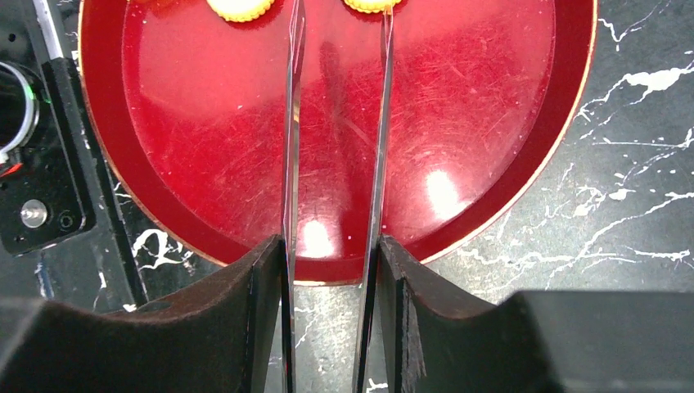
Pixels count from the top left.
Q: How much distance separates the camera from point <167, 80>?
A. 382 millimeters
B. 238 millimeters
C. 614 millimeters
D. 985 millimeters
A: B
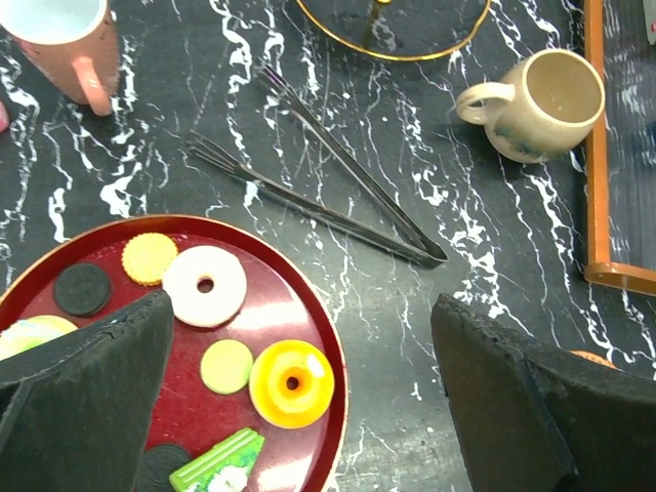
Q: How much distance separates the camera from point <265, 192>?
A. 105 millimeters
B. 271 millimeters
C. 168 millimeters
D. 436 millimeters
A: D
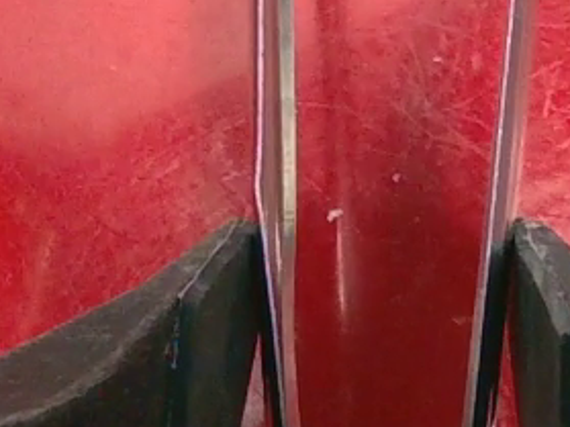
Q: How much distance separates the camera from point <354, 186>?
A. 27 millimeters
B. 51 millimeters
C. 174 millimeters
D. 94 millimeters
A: C
